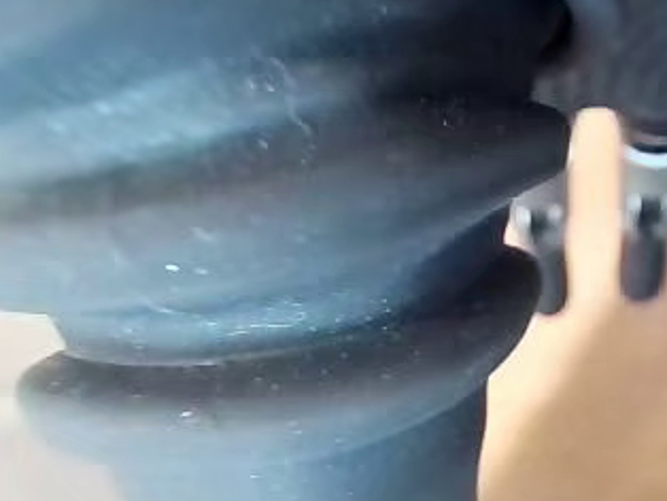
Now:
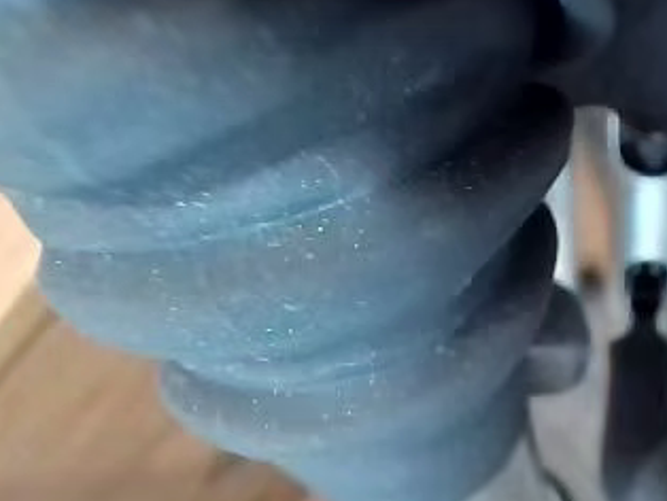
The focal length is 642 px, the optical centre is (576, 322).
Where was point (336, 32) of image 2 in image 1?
on the gripper
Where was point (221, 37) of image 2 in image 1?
moved
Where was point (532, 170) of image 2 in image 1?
on the gripper
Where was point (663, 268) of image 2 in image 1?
moved
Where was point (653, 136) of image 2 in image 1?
on the gripper
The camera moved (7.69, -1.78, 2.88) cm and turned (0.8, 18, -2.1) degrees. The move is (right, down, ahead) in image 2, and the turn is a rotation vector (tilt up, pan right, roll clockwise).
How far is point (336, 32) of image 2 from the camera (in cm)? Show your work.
Match in image 1: it moves with the camera, so can't triangulate
Depth: about 4.8 cm
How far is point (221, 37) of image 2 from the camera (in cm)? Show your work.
Match in image 1: it moved, so can't triangulate
Depth: about 4.5 cm
